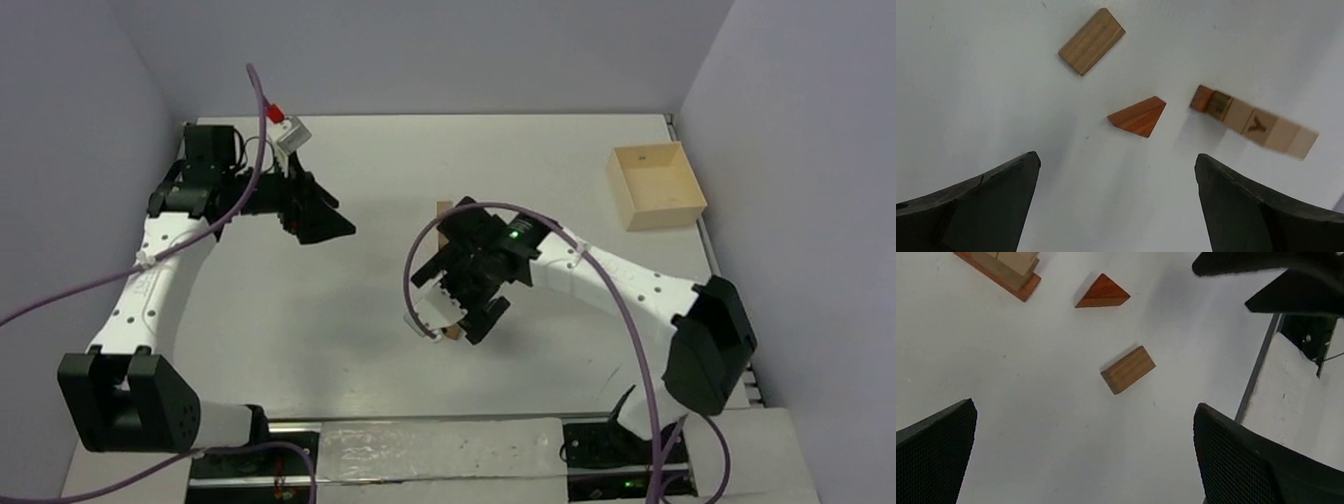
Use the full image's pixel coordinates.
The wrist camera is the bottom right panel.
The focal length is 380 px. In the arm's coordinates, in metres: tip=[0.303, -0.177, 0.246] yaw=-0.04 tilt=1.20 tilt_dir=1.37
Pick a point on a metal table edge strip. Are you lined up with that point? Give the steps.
Metal table edge strip: at (1244, 399)
Where the gripper would land, going straight down: (997, 447)
Gap right in the image ≈ 0.320 m
Gap up in the image ≈ 0.076 m
Image right, in the arm's axes = (cos(yaw), sin(yaw)) = (cos(-0.04), sin(-0.04)) = (0.999, -0.040)
Image up, in the arm's axes = (-sin(yaw), cos(yaw)) = (0.040, 0.999)
Move = gap right * image right + gap up * image up = 0.320 * (0.999, -0.040) + 0.076 * (0.040, 0.999) = (0.323, 0.063) m
Goal = tip + move = (0.303, -0.177) + (0.323, 0.063) = (0.626, -0.114) m
Distance to move = sqrt(0.323^2 + 0.063^2) = 0.329 m
Lined up (within 0.02 m)? 0.329 >= 0.02, so no
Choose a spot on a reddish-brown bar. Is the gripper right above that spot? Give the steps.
Reddish-brown bar: at (1030, 288)
Where the gripper would land, going straight down: (997, 447)
Gap right in the image ≈ 0.018 m
Gap up in the image ≈ 0.164 m
Image right, in the arm's axes = (cos(yaw), sin(yaw)) = (cos(-0.04), sin(-0.04)) = (0.999, -0.040)
Image up, in the arm's axes = (-sin(yaw), cos(yaw)) = (0.040, 0.999)
Move = gap right * image right + gap up * image up = 0.018 * (0.999, -0.040) + 0.164 * (0.040, 0.999) = (0.025, 0.163) m
Goal = tip + move = (0.303, -0.177) + (0.025, 0.163) = (0.328, -0.014) m
Distance to move = sqrt(0.025^2 + 0.163^2) = 0.165 m
Lined up (within 0.02 m)? 0.165 >= 0.02, so no
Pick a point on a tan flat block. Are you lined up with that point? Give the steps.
Tan flat block: at (1128, 369)
Where the gripper would land, going straight down: (997, 447)
Gap right in the image ≈ 0.135 m
Gap up in the image ≈ 0.089 m
Image right, in the arm's axes = (cos(yaw), sin(yaw)) = (cos(-0.04), sin(-0.04)) = (0.999, -0.040)
Image up, in the arm's axes = (-sin(yaw), cos(yaw)) = (0.040, 0.999)
Move = gap right * image right + gap up * image up = 0.135 * (0.999, -0.040) + 0.089 * (0.040, 0.999) = (0.138, 0.084) m
Goal = tip + move = (0.303, -0.177) + (0.138, 0.084) = (0.441, -0.093) m
Distance to move = sqrt(0.138^2 + 0.084^2) = 0.162 m
Lined up (within 0.02 m)? 0.162 >= 0.02, so no
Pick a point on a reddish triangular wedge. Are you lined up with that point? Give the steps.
Reddish triangular wedge: at (1102, 292)
Where the gripper would land, going straight down: (997, 447)
Gap right in the image ≈ 0.095 m
Gap up in the image ≈ 0.169 m
Image right, in the arm's axes = (cos(yaw), sin(yaw)) = (cos(-0.04), sin(-0.04)) = (0.999, -0.040)
Image up, in the arm's axes = (-sin(yaw), cos(yaw)) = (0.040, 0.999)
Move = gap right * image right + gap up * image up = 0.095 * (0.999, -0.040) + 0.169 * (0.040, 0.999) = (0.102, 0.165) m
Goal = tip + move = (0.303, -0.177) + (0.102, 0.165) = (0.405, -0.012) m
Distance to move = sqrt(0.102^2 + 0.165^2) = 0.194 m
Lined up (within 0.02 m)? 0.194 >= 0.02, so no
